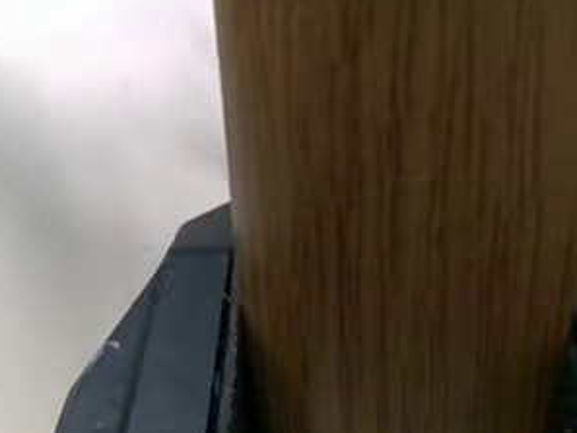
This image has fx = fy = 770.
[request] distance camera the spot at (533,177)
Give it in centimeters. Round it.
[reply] I'd estimate 6 cm.
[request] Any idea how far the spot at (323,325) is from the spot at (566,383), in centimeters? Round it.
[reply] I get 2 cm.
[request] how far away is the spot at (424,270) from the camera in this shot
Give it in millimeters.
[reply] About 63 mm.
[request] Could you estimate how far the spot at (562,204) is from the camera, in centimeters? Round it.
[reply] The camera is 6 cm from the spot at (562,204).
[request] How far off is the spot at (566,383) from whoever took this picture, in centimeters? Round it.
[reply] It's roughly 7 cm from the lens.
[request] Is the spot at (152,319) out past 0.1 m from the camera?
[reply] No
